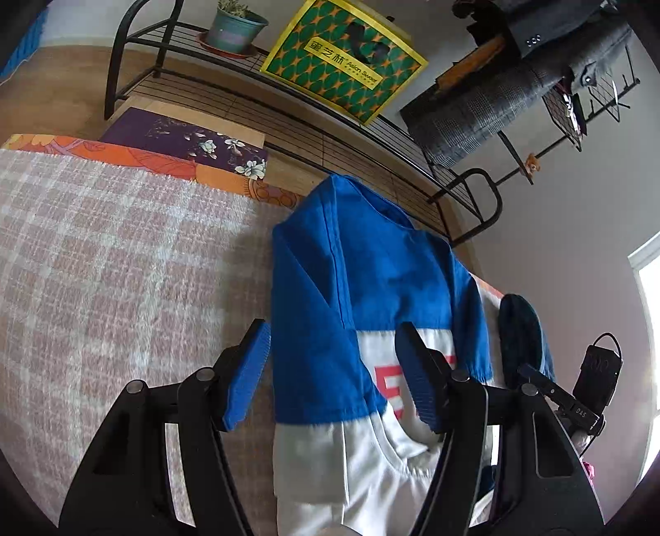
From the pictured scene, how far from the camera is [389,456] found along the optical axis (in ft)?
0.416

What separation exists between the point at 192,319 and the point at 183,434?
113 millimetres

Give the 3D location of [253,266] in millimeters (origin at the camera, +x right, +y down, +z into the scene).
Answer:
(-60, 5, 191)

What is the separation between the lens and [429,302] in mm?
273

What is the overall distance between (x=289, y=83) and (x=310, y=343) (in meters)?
0.635

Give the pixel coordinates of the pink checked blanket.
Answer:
(103, 268)

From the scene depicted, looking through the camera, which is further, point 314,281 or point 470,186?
point 470,186

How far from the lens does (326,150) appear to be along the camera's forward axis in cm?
90.7

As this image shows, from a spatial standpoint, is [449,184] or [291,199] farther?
[449,184]

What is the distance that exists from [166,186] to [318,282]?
0.497ft

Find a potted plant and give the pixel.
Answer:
[234,24]

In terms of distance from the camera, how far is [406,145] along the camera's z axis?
86.9cm

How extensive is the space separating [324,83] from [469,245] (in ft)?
4.366

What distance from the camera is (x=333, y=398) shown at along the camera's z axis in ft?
0.440

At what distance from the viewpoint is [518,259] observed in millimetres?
1131

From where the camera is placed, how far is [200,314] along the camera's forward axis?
15.2 cm

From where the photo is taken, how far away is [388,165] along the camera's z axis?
117.7 cm

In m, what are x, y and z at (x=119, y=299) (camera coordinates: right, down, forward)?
(-0.138, 0.026, 0.123)

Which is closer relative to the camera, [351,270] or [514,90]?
[351,270]
